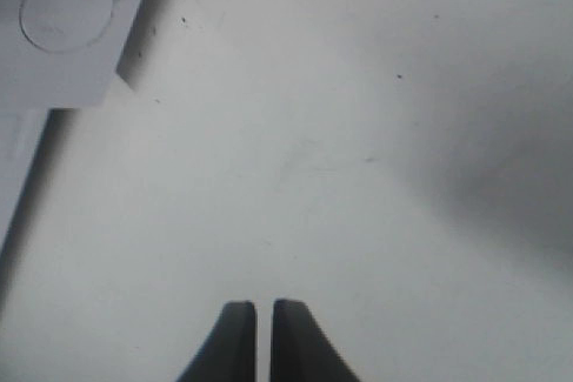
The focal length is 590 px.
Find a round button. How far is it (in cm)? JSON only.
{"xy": [66, 9], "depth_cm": 21.4}
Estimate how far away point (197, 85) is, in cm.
24.2
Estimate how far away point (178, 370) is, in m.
0.27
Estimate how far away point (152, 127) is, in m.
0.27
